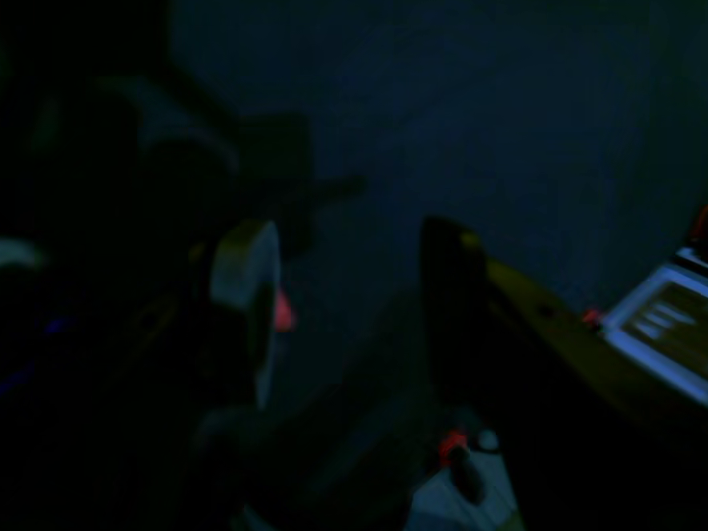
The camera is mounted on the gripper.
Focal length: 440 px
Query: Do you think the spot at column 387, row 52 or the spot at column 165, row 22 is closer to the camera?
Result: the spot at column 165, row 22
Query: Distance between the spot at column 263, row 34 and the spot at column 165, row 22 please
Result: 3.3 centimetres
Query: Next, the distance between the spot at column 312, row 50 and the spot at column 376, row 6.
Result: 3.2 centimetres
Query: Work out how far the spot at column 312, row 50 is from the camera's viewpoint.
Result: 16.5 centimetres
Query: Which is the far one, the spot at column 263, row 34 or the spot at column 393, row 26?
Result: the spot at column 393, row 26
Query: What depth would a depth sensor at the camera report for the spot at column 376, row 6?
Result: 17.0 centimetres
